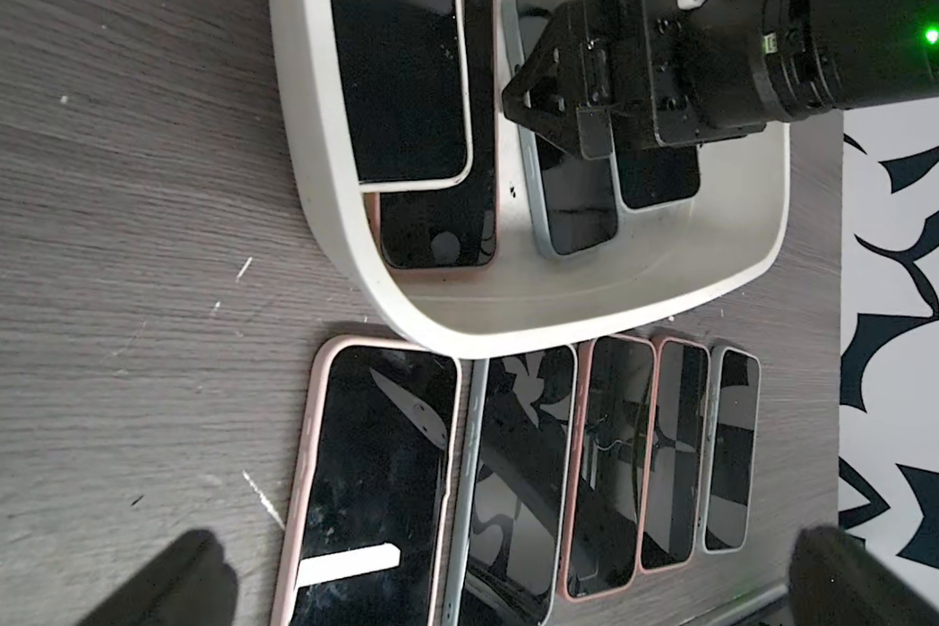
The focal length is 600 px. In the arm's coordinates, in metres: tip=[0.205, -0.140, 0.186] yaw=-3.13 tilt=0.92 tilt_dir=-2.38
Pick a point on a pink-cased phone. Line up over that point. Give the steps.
Pink-cased phone: pixel (337, 344)
Going straight down, the gripper lands at: (168, 414)
Error right in the image ≈ 0.063 m
Error up in the image ≈ 0.021 m
Image right, in the arm's axes = (cos(yaw), sin(yaw)) = (cos(-3.13), sin(-3.13)) = (-1.000, -0.012)
Image up, in the arm's axes = (-sin(yaw), cos(yaw)) = (0.012, -1.000)
Move = error right * image right + error up * image up = 0.063 * (-1.000, -0.012) + 0.021 * (0.012, -1.000) = (-0.063, -0.022) m
Goal = tip + move = (0.205, -0.140) + (-0.063, -0.022) = (0.142, -0.162) m
Distance to move = sqrt((-0.063)^2 + (-0.022)^2) = 0.067 m
Lined up before moving (within 0.02 m)? 0.067 >= 0.02, so no
